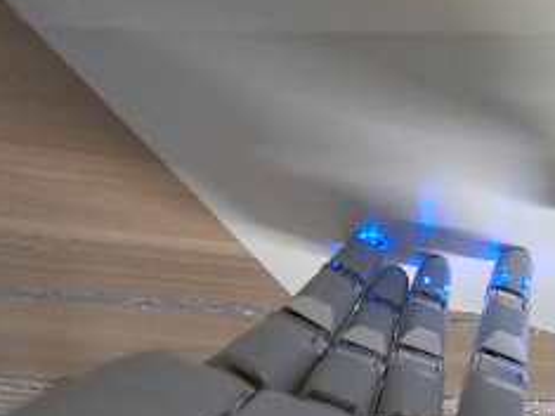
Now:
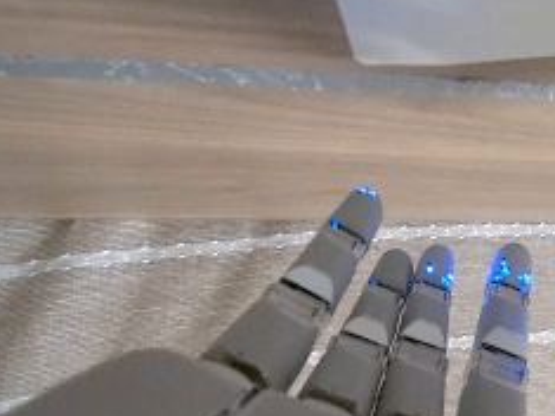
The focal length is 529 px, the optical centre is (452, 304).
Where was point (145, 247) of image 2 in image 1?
hidden
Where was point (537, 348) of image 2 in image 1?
out of view
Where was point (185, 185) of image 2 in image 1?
hidden
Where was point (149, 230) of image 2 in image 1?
hidden
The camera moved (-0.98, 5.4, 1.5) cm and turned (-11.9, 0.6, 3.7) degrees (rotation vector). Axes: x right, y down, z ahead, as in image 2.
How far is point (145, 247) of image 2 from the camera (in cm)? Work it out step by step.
In image 1: hidden, so can't triangulate
Estimated depth ≈ 48.7 cm
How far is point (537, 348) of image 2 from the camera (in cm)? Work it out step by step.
In image 1: out of view, so can't triangulate
Estimated depth ≈ 56.9 cm
